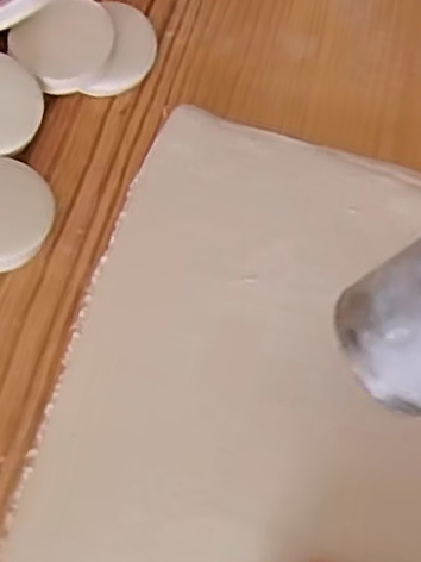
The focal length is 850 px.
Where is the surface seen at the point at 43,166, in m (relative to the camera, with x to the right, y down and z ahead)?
(-0.113, -0.078, 0.564)

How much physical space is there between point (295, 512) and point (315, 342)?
0.322ft

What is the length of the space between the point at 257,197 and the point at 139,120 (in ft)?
0.334

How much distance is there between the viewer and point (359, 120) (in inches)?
23.77

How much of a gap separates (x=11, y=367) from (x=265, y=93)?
26.0cm

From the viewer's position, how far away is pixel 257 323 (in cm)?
52.7

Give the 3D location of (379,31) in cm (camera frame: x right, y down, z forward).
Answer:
(12.3, -18.3, 62.5)

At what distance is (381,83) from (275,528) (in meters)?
0.312

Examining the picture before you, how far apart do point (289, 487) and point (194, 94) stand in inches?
10.82

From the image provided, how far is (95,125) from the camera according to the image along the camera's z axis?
1.915 ft

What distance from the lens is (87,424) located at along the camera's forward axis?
19.17 inches

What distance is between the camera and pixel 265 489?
0.484m

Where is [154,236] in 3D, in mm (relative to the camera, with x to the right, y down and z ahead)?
(-36, -29, 542)

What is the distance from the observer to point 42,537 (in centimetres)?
46.1

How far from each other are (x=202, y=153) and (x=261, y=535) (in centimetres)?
23.8

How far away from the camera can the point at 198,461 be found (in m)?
0.487

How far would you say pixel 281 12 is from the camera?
625mm

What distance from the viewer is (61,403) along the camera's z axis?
0.494 metres
